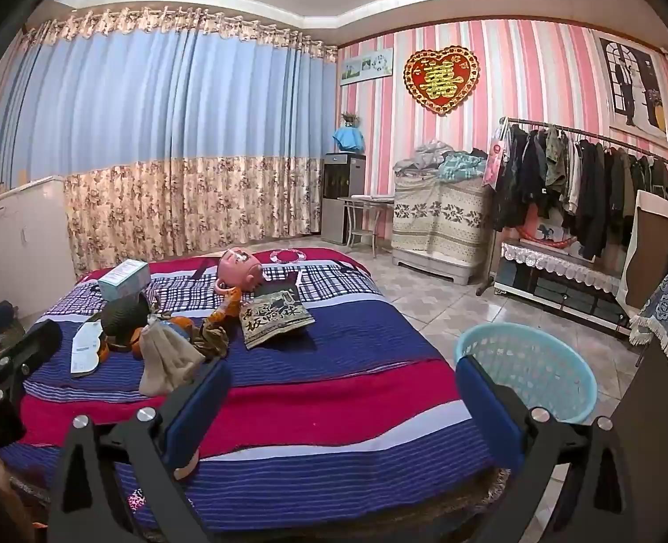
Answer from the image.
- So how far away from us is the surface at (476, 195) in this picture? Measure in metres.
- Around 1.73 m.
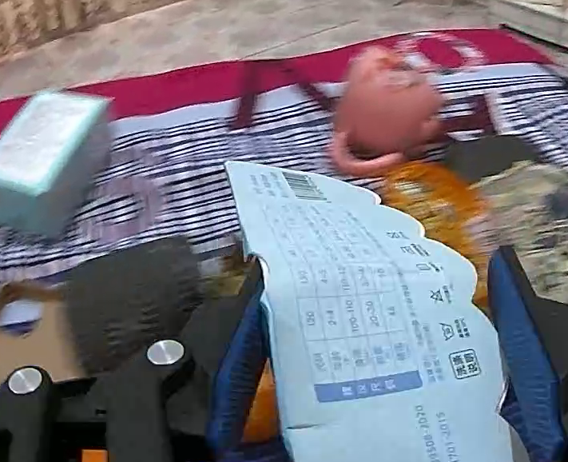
- So how far away from us is the surface at (543, 19) in this picture? Measure in metres.
- Around 1.75 m.
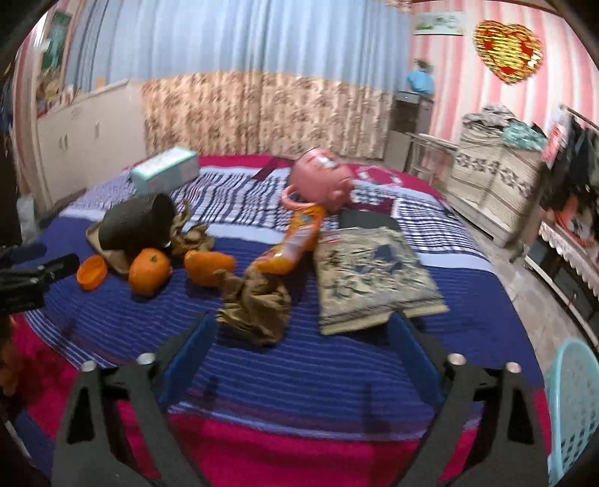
- So how far away from us is the surface at (180, 343) in this picture? Measure in metres.
- Around 0.08 m.
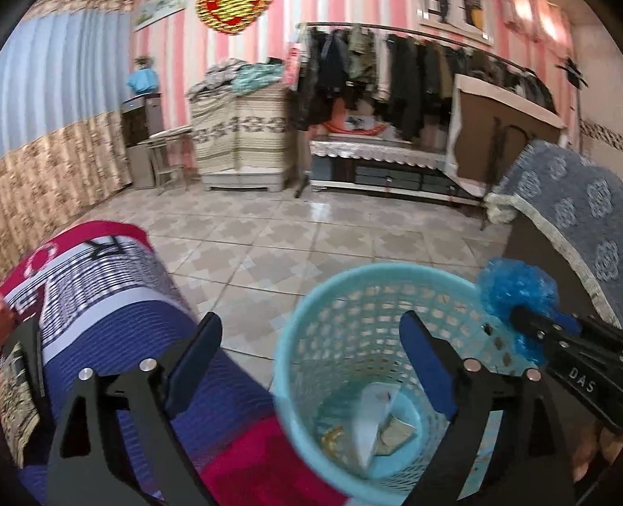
- So how far away from us is the surface at (368, 185) in this picture? Measure in metres.
- Around 1.78 m.
